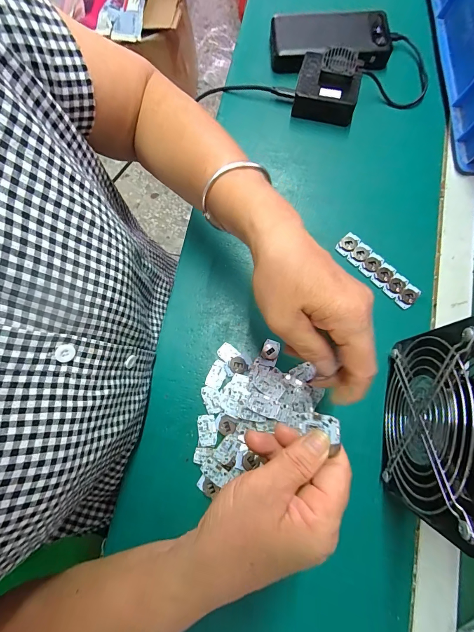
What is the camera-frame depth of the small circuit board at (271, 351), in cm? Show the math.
Opposite edges: (273, 340), (265, 365)
True size across the view ≈ 2.9 cm
Size in the image = √((273 - 265)² + (365 - 340)²) = 26 px
Focal length ≈ 310 px
Depth = focal length × true size / size in the image = 310 × 2.9 / 26 = 34.6 cm
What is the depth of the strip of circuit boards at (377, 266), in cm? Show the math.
Opposite edges: (340, 239), (414, 303)
True size across the view ≈ 11.6 cm
Size in the image = √((414 - 340)² + (303 - 239)²) = 98 px
Depth = focal length × true size / size in the image = 310 × 11.6 / 98 = 36.7 cm
